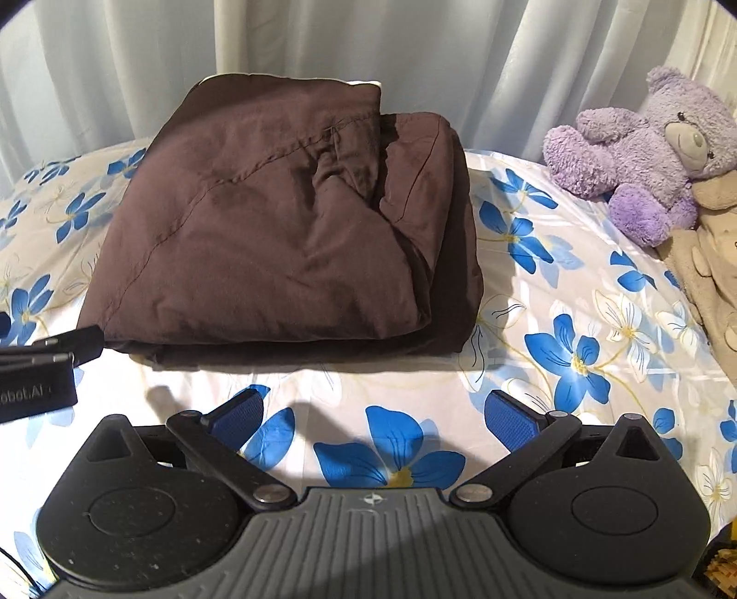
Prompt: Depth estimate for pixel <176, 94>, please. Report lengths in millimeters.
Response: 430 millimeters

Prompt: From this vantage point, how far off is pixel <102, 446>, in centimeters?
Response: 6.4 centimeters

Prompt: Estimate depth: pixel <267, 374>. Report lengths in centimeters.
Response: 25.3 centimeters

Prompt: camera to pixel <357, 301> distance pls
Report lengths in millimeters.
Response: 194 millimeters

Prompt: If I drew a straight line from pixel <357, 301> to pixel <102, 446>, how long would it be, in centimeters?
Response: 15.1 centimeters

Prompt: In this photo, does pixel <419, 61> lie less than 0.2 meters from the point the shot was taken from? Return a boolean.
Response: false

